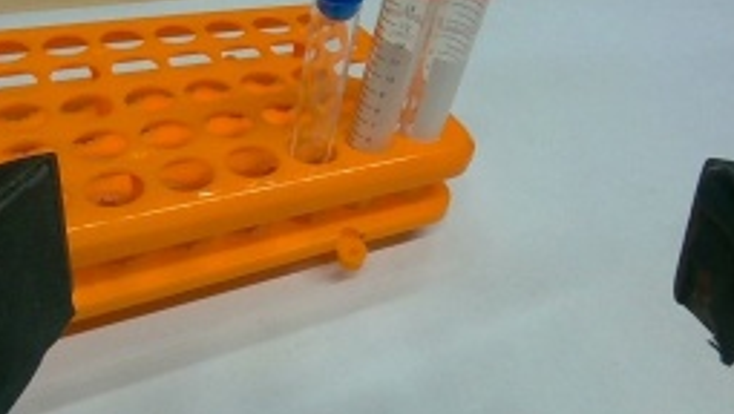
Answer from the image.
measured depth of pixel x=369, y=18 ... 0.41 meters.
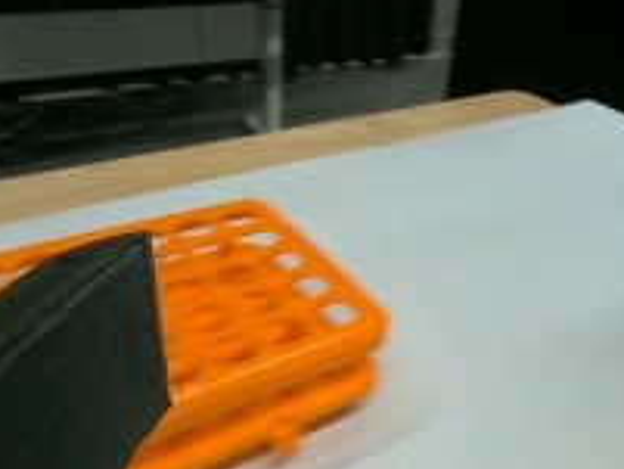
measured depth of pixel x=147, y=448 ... 0.25 meters.
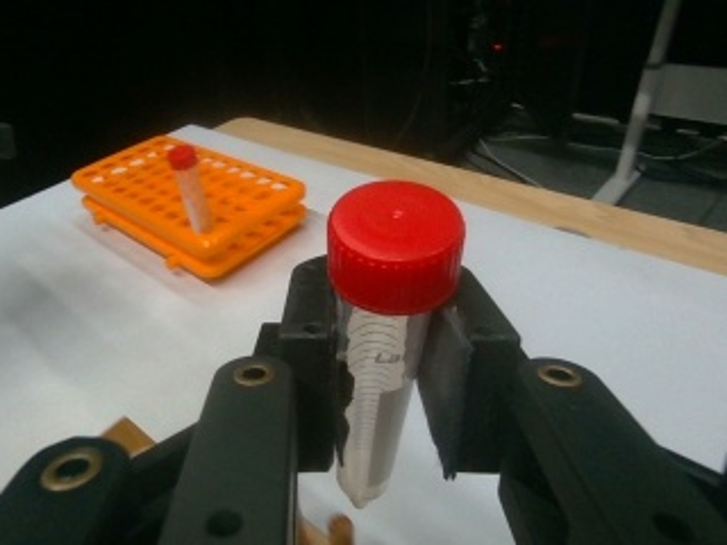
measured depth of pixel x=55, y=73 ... 1.07 meters.
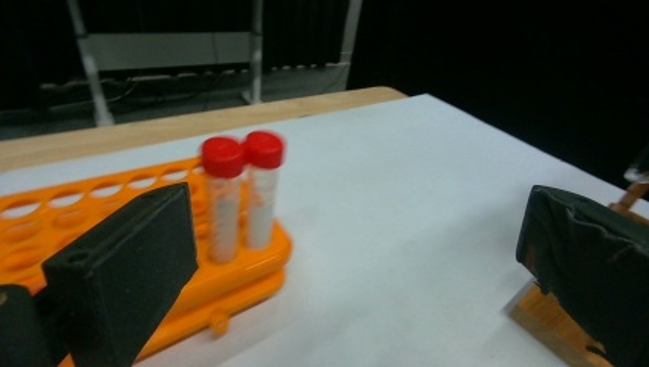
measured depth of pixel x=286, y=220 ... 0.29 meters.
